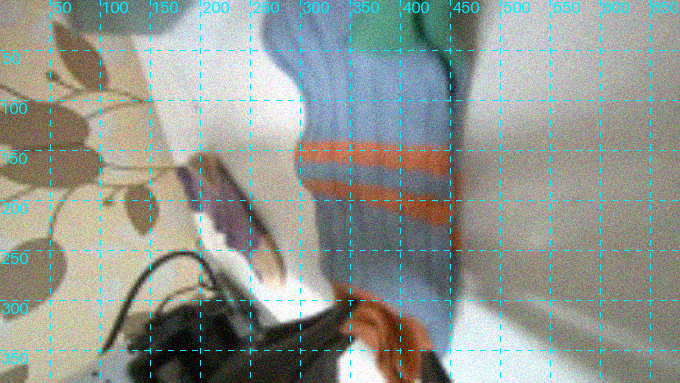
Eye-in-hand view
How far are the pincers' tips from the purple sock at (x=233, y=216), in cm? 28.3 centimeters
